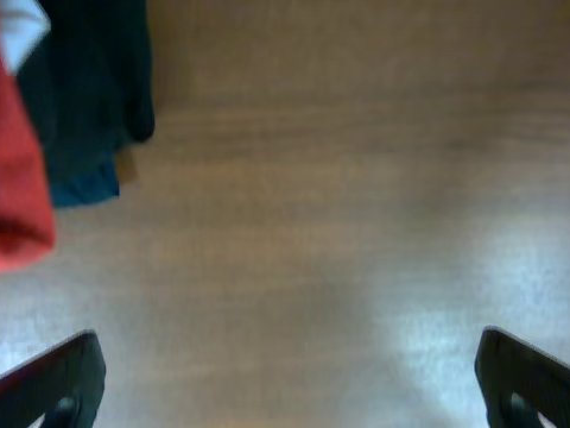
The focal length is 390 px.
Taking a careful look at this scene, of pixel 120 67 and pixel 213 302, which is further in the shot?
pixel 213 302

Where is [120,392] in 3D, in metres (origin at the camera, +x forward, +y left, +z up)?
(0.308, 0.131, -0.143)

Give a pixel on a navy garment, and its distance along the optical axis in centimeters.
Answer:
(92, 108), 21.1 centimeters

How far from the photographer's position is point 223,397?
31.9 centimetres

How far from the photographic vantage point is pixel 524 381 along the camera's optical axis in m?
0.07

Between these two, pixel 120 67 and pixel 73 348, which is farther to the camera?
pixel 120 67

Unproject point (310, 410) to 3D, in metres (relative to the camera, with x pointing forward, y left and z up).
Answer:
(0.331, -0.022, -0.170)

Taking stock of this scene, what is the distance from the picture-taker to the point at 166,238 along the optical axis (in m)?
0.28

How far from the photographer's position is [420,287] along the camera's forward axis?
1.029ft

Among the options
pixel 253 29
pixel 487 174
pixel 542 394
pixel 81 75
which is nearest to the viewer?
pixel 542 394

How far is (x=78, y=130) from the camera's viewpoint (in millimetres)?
212

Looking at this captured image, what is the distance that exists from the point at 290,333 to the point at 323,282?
51mm

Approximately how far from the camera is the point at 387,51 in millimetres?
267

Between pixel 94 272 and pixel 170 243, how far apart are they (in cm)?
5.9

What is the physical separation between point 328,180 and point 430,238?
0.318 ft

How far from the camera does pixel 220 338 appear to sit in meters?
0.31

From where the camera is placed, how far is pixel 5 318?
0.932 ft

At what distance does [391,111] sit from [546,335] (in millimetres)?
252
